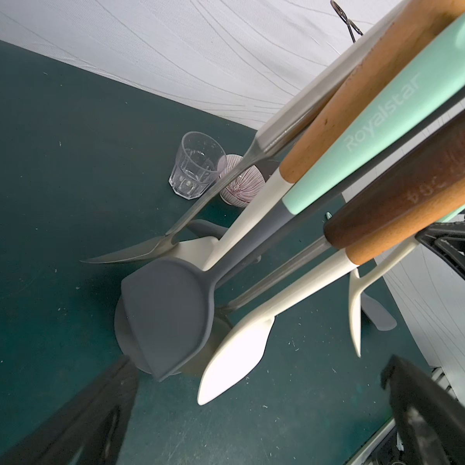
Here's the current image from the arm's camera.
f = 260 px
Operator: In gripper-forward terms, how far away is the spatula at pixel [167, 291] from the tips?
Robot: 11.8 cm
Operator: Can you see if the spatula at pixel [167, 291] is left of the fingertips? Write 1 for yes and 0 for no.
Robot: 1
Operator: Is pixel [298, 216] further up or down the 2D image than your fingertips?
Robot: up
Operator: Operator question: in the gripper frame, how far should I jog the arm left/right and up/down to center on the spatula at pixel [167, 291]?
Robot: 8.4 cm to the left; 6.5 cm down
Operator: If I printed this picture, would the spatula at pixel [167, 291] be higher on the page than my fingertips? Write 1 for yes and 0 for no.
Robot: 1
